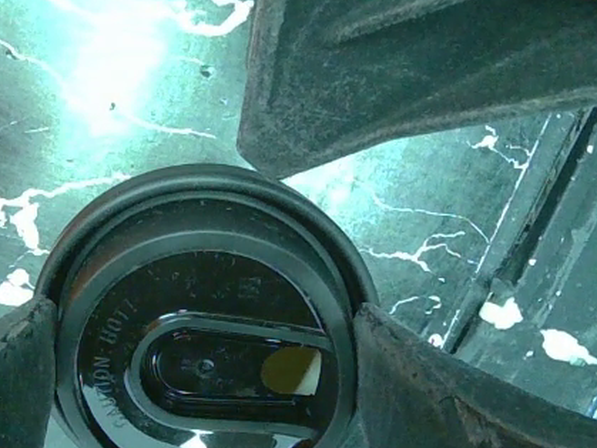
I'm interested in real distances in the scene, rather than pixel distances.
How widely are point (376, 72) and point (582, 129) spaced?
0.21 m

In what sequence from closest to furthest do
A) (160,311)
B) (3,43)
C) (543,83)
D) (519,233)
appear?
(543,83)
(160,311)
(3,43)
(519,233)

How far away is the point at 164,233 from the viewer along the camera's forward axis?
0.13 meters

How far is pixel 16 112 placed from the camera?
0.781ft

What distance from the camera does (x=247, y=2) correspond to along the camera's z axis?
0.25 meters

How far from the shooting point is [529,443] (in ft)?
0.23

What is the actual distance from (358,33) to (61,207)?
0.618ft

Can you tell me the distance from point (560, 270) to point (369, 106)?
217 millimetres

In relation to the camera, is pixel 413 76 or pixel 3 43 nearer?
pixel 413 76

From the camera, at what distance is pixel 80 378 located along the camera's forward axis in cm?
13.5

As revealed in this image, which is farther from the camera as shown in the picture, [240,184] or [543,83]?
[240,184]

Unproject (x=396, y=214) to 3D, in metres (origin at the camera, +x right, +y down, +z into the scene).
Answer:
(0.041, -0.004, 0.273)

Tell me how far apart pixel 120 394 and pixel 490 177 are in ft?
0.64

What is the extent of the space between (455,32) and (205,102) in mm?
167

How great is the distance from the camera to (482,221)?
11.06 inches

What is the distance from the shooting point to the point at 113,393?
13.7 centimetres

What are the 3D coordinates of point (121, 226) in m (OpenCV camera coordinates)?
(-0.041, 0.000, 0.137)

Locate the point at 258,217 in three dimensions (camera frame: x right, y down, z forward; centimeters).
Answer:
(-1.0, -0.1, 14.1)

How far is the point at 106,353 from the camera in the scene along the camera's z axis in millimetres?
134

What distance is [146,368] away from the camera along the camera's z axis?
0.451 feet

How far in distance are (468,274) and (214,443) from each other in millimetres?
172

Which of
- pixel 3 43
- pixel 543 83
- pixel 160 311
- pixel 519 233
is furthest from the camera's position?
pixel 519 233

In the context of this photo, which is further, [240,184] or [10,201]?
[10,201]
